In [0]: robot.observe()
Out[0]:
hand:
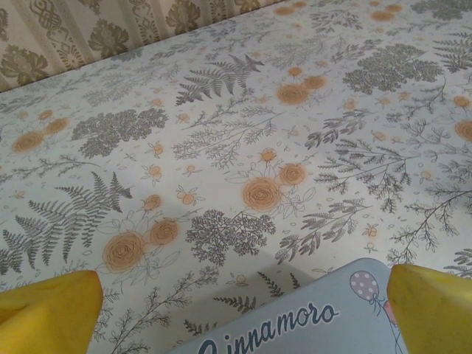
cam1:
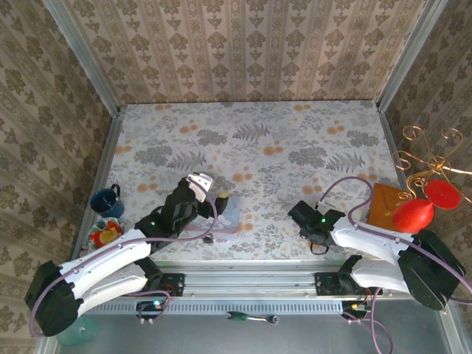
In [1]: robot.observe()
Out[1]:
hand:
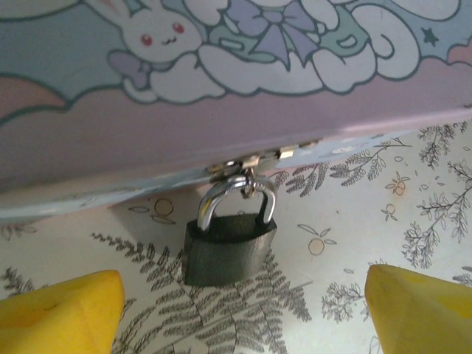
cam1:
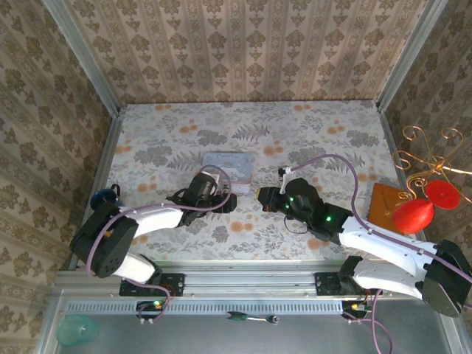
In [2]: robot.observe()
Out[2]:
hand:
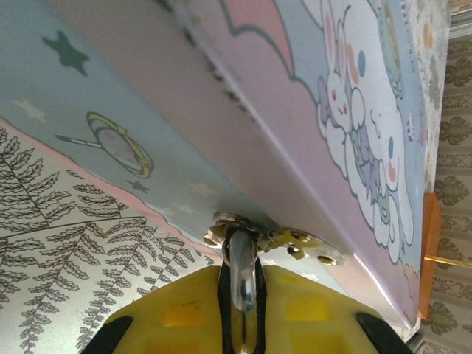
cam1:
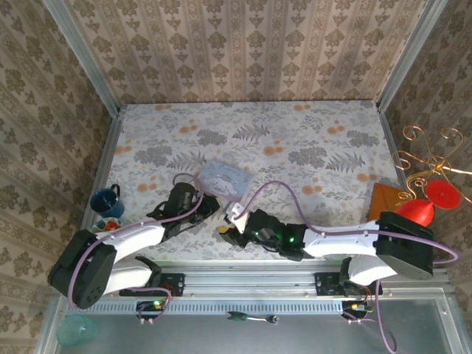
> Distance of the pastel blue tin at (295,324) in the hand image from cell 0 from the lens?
15.6 cm
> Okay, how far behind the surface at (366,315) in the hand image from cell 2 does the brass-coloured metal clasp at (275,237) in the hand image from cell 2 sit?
2.1 cm
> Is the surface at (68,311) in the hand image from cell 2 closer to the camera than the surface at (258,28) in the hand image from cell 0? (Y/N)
Y
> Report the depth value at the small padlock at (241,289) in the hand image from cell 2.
6.9 cm
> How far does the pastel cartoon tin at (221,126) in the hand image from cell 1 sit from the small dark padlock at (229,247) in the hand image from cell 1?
5.4 cm
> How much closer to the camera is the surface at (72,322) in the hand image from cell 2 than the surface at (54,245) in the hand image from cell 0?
18.1 cm
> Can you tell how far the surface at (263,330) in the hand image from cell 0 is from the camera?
15.6 cm
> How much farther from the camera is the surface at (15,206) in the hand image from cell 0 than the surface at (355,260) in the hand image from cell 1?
17.7 cm
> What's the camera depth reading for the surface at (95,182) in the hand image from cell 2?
10.5 cm
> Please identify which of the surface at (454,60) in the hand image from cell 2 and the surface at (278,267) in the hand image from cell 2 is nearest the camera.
the surface at (278,267) in the hand image from cell 2
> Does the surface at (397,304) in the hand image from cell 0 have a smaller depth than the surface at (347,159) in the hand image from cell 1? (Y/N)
Y
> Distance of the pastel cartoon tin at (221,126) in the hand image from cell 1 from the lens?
5.2 cm
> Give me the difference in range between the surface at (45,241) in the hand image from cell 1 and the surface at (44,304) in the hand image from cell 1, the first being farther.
3.1 cm
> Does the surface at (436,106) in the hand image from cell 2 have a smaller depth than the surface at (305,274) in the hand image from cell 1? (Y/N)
N
